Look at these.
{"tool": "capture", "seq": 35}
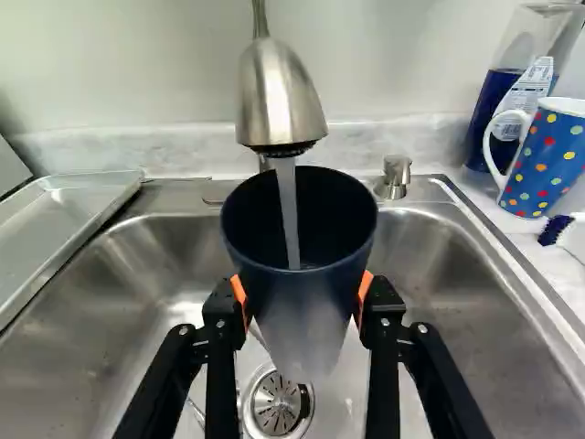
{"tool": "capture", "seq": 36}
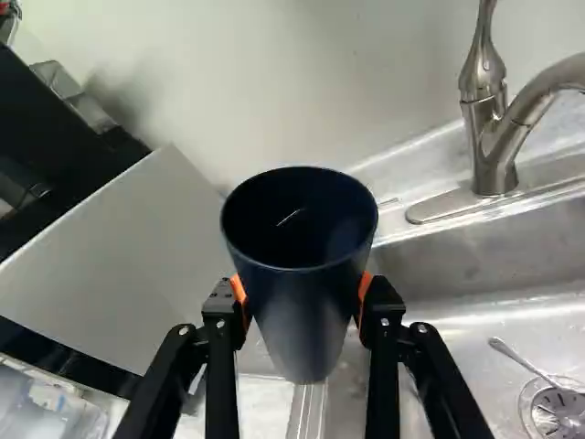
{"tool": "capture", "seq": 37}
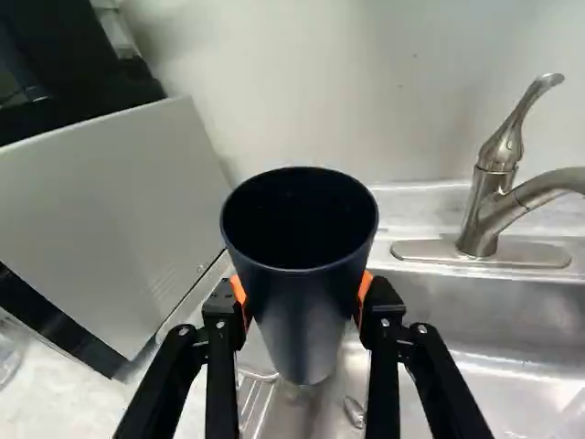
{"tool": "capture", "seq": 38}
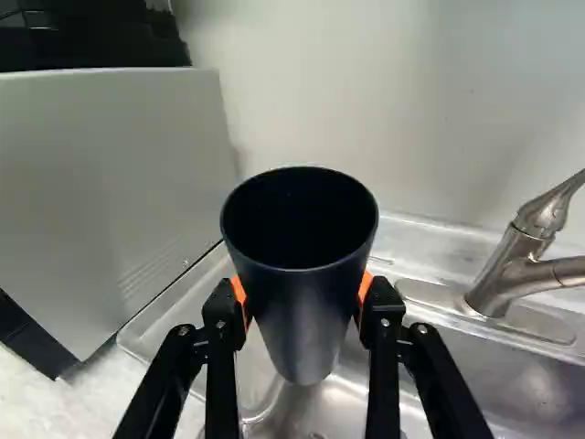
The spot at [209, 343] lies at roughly 11 centimeters from the camera.
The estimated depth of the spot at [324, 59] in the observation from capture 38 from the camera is 35 centimeters.
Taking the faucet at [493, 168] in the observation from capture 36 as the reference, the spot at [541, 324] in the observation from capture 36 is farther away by 6 centimeters.
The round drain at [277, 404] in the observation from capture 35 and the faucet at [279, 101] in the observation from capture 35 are 42 centimeters apart.
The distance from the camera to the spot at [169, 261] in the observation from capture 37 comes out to 37 centimeters.
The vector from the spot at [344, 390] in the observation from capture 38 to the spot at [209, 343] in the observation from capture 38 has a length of 44 centimeters.
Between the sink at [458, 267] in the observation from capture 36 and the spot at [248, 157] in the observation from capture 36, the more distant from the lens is the spot at [248, 157] in the observation from capture 36.
